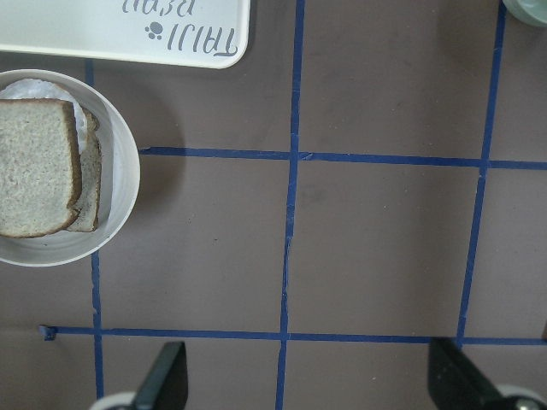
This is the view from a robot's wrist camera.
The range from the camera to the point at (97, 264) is 50.2 cm.
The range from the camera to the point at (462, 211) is 50.3 cm.
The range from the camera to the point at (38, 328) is 51.6 cm.
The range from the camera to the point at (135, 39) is 45.4 cm.
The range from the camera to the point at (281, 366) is 53.4 cm.
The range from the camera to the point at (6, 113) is 37.6 cm.
